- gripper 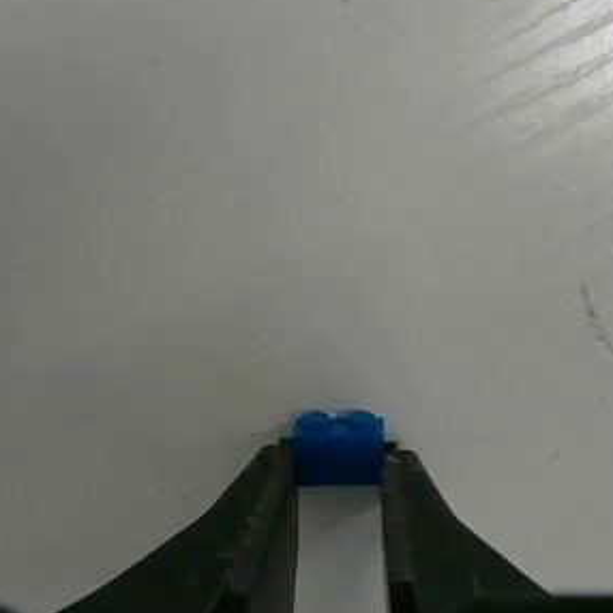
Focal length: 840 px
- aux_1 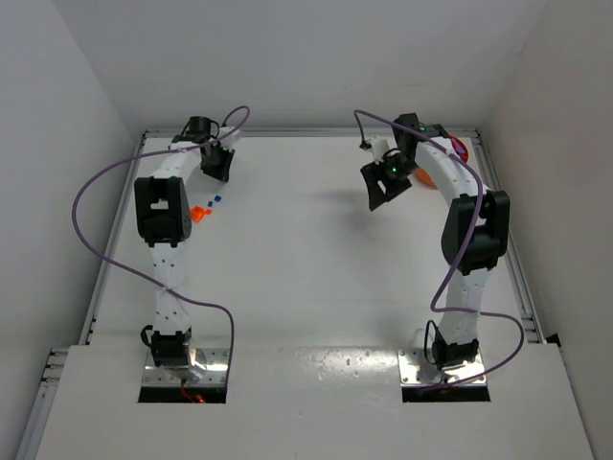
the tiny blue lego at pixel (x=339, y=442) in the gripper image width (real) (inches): 0.6
